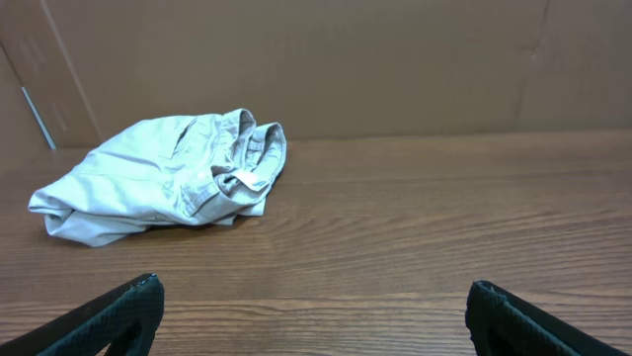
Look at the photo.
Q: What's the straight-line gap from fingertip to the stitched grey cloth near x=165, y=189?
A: ~337 mm
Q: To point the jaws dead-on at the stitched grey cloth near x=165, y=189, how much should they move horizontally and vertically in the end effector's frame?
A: 180 mm left; 106 mm down
